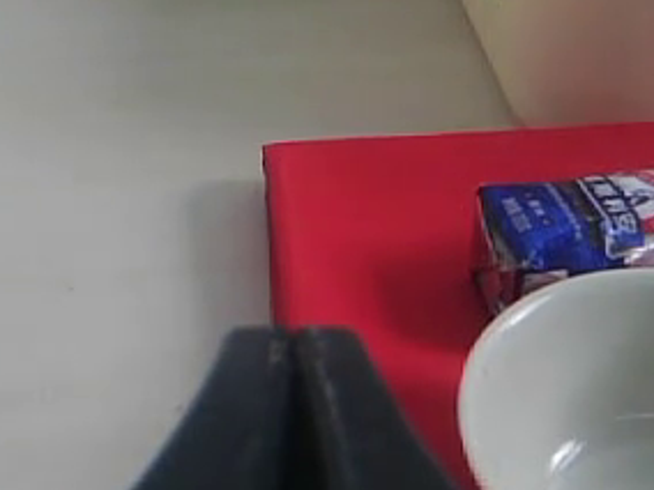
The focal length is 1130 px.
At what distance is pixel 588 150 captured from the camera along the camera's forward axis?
47.2 cm

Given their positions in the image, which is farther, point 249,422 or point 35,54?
point 35,54

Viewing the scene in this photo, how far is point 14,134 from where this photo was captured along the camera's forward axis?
0.522m

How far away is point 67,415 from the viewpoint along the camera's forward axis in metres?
0.380

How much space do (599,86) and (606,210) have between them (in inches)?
5.14

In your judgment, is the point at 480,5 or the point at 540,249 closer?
the point at 540,249

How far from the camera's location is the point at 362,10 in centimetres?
62.2

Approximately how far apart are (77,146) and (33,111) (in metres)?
0.042

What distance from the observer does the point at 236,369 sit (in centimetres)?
10.5

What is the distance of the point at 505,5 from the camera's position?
0.505 meters

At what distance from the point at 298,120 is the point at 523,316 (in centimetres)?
23.2

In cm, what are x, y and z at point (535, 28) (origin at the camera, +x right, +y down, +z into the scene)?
(9.0, -9.3, 48.5)

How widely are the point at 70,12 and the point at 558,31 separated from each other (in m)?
0.291

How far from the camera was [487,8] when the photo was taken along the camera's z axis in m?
0.540

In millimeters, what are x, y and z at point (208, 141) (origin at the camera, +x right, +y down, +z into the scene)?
(-54, -47, 515)

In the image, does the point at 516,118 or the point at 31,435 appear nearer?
the point at 31,435

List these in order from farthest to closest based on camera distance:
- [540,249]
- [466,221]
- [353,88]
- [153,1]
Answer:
[153,1] → [353,88] → [466,221] → [540,249]

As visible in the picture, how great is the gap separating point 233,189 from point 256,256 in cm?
4.9

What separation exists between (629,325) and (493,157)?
0.148 m

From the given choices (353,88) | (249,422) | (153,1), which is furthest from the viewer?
(153,1)

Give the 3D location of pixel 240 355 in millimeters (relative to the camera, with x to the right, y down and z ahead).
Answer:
(-8, 10, 109)

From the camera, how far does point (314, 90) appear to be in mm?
550

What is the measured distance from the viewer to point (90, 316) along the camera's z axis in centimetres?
41.9
